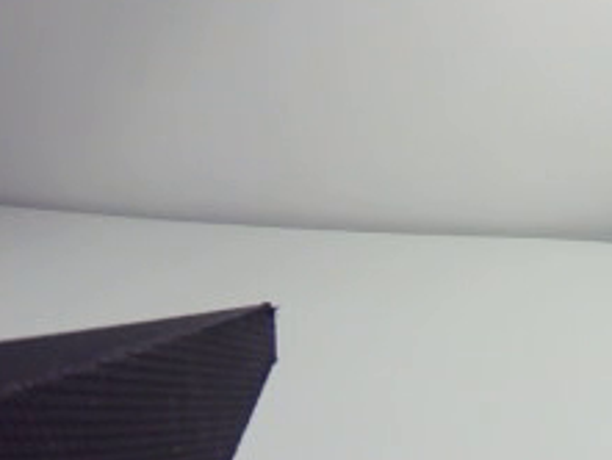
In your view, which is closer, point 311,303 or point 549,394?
point 549,394

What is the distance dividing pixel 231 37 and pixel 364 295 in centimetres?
37.6

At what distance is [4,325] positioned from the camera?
540mm

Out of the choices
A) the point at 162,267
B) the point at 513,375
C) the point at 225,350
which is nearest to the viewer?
the point at 225,350

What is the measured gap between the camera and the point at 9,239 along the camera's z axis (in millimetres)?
769

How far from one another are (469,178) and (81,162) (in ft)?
1.78

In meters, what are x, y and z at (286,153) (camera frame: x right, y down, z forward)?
(-0.026, -0.096, 0.803)

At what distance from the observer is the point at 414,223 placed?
2.617 feet

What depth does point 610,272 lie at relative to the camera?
62.3 cm

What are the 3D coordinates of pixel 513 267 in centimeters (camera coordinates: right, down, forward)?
(22.4, 4.3, 66.0)

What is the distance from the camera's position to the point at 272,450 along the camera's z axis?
381mm

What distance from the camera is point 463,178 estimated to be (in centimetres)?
76.6

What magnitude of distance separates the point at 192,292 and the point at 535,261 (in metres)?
0.37

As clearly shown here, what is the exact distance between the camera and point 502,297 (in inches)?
23.02

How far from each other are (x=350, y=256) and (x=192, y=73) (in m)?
0.32

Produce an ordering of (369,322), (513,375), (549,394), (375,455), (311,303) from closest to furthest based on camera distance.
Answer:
(375,455) < (549,394) < (513,375) < (369,322) < (311,303)

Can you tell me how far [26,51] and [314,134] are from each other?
45.3 centimetres

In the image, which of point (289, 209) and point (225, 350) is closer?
point (225, 350)

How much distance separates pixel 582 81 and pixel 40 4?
751mm

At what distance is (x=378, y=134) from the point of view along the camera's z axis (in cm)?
77.0

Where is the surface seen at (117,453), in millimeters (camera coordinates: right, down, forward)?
(-26, 29, 77)

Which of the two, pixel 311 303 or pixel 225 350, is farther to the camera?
pixel 311 303

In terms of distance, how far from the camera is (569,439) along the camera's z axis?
0.36m
